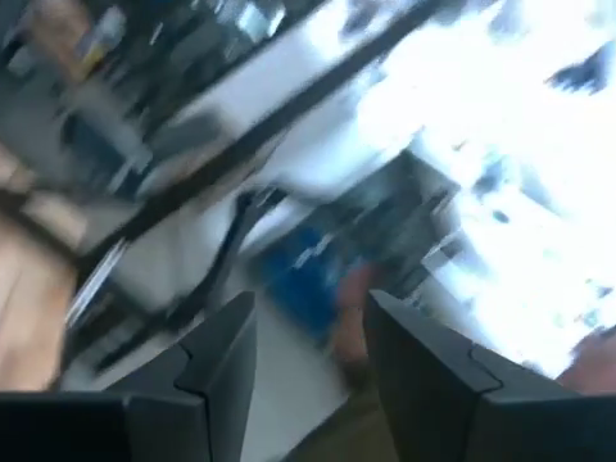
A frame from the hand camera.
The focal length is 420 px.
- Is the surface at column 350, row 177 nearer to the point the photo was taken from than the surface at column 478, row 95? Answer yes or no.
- no
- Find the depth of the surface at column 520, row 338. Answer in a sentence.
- The camera sees the surface at column 520, row 338 at a depth of 13.7 feet.
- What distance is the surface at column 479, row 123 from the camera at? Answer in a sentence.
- The surface at column 479, row 123 lies at roughly 10.4 feet from the camera.
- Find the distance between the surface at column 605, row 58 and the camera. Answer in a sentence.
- From where the picture was taken, the surface at column 605, row 58 is about 7.6 feet away.
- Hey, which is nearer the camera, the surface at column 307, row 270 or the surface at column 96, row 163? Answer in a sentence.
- For the surface at column 307, row 270 versus the surface at column 96, row 163, closer to the camera is the surface at column 96, row 163.
